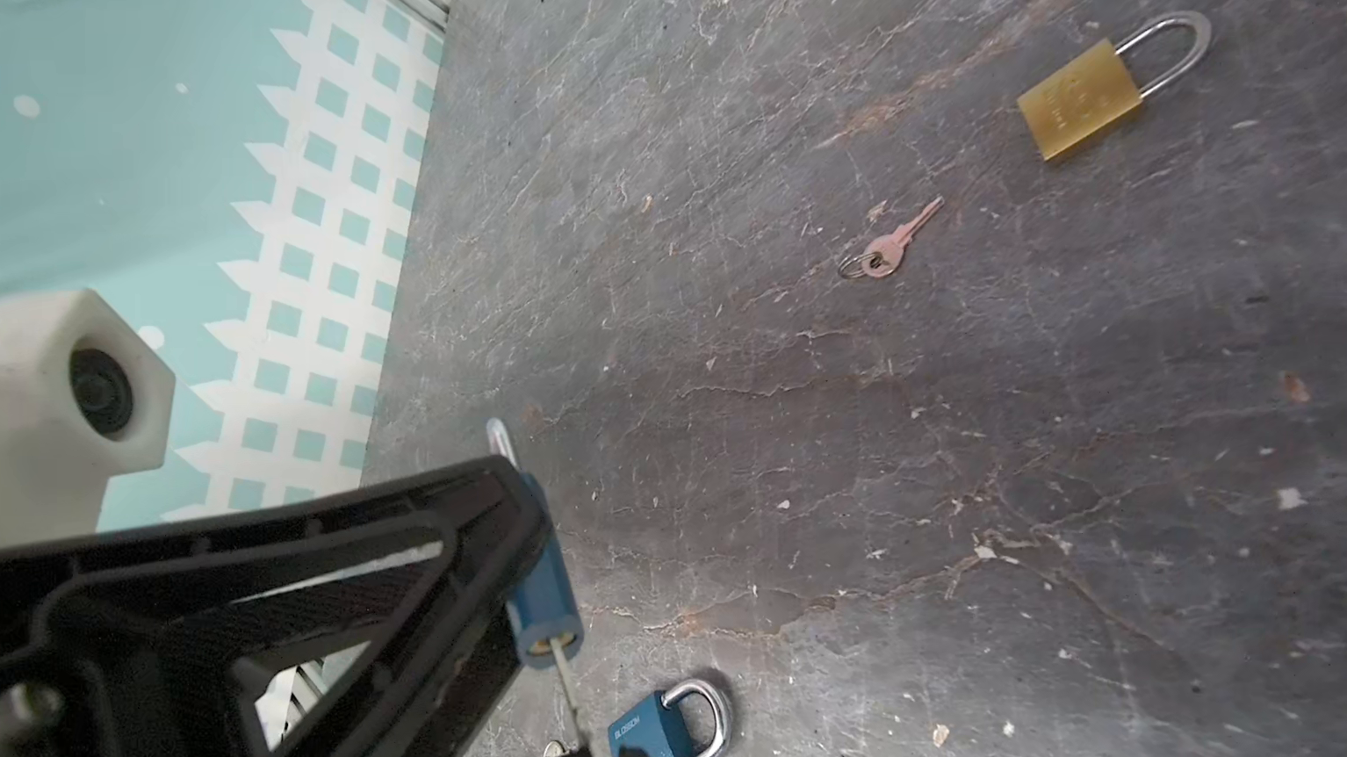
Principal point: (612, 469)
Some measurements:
- Express the location of the small key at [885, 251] relative to the camera as a 3D vector in cm, with the axes being x right, y down, z forward.
= (10.5, -7.3, 22.1)
- Provide the 3D position vector of the brass padlock in the camera's frame, axes x right, y down, z forward, in cm.
= (14.2, -10.0, 17.2)
